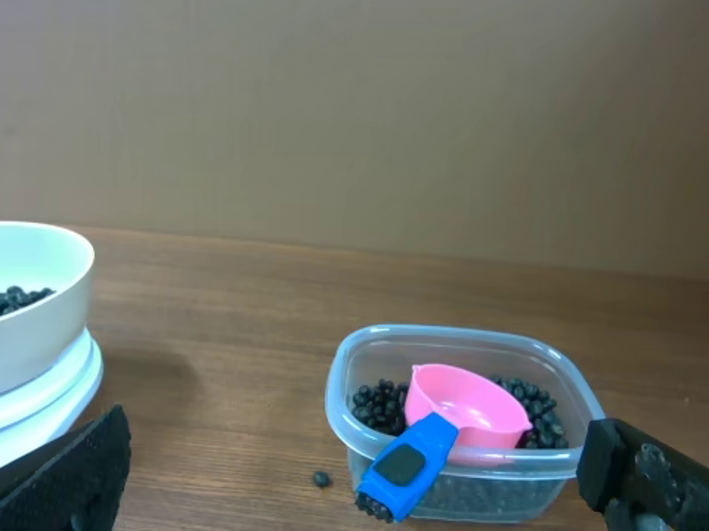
Looking at the surface at (635, 264) and the surface at (421, 443), what sits nearer the lens is the surface at (421, 443).
The surface at (334, 193) lies at roughly 60.8 cm from the camera.
The direct distance between the surface at (624, 216) and the surface at (635, 264) works out to 7.5 cm.
As far as I can tell, the surface at (628, 301) is 56.3 cm from the camera.
